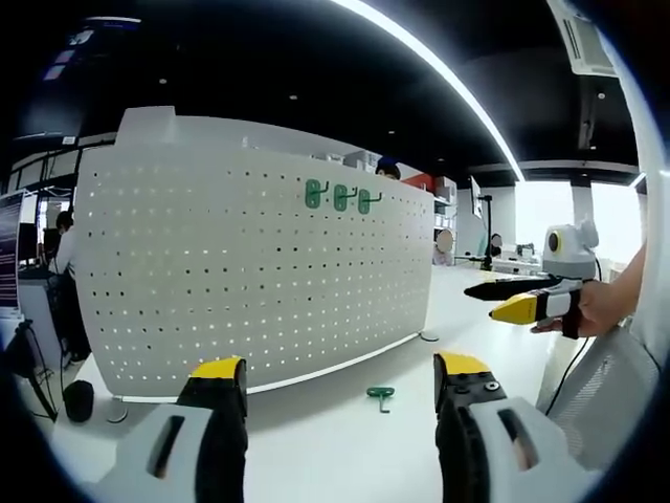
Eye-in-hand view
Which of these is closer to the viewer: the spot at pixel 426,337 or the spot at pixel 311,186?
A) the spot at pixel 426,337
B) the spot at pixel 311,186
B) the spot at pixel 311,186
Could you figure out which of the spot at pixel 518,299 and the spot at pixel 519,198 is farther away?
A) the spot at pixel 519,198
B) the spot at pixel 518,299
A) the spot at pixel 519,198
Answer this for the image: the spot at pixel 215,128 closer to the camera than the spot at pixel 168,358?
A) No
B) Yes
A) No
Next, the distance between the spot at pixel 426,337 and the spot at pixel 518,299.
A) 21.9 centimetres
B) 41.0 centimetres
B) 41.0 centimetres
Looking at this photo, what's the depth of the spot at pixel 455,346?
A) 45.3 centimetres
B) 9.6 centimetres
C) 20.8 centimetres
A) 45.3 centimetres
